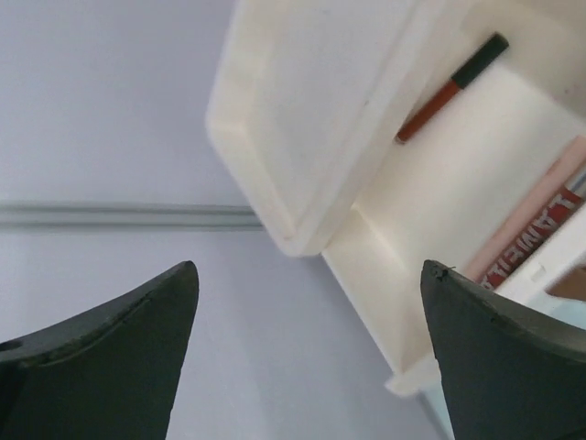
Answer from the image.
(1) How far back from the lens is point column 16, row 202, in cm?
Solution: 52.4 cm
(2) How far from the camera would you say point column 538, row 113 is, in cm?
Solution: 23.3 cm
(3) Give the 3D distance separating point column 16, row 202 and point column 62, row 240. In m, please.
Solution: 0.073 m
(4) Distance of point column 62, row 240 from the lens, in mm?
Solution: 544 mm
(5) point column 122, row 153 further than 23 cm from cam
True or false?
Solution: true
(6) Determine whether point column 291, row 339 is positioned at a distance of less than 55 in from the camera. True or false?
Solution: true
